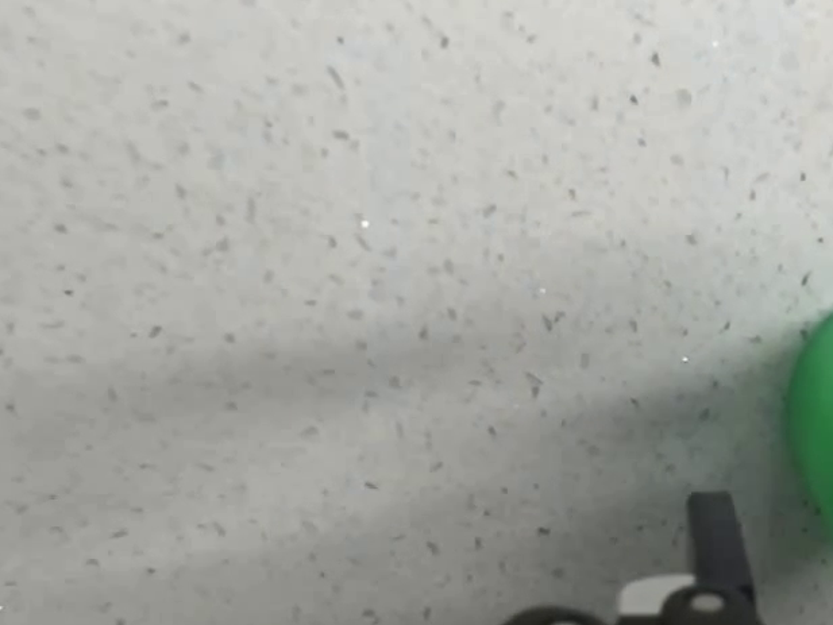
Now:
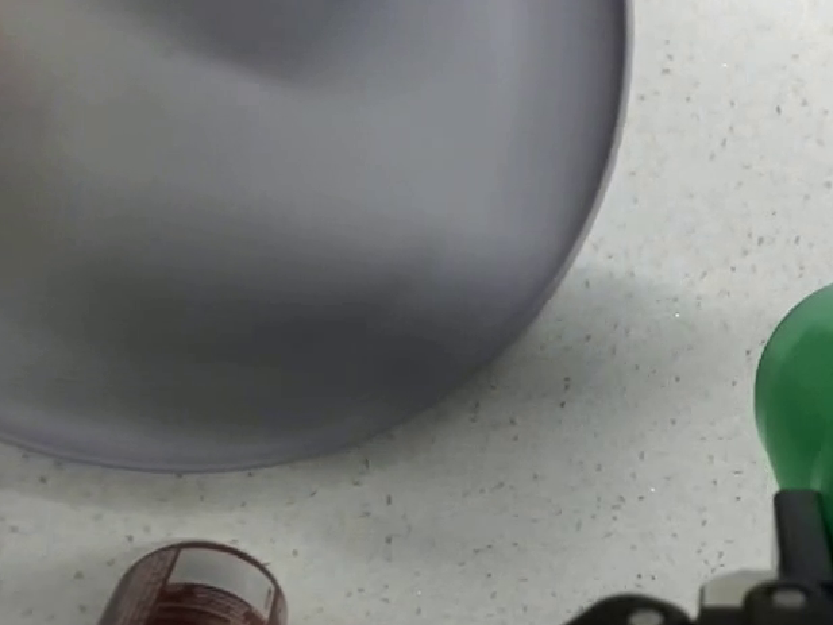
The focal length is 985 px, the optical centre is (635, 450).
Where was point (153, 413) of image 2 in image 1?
out of view
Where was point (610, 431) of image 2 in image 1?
out of view
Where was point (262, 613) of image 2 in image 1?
out of view
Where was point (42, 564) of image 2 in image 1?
out of view
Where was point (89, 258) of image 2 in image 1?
out of view
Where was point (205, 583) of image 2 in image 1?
out of view
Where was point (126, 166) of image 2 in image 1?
out of view
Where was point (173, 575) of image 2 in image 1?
out of view
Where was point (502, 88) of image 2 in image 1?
out of view
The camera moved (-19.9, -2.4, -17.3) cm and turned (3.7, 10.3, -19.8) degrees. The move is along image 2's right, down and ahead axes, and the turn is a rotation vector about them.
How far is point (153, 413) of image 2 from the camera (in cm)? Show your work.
Same point in image 1: out of view, so can't triangulate
Depth ~ 31.3 cm
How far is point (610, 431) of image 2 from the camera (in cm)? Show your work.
Same point in image 1: out of view, so can't triangulate
Depth ~ 35.9 cm
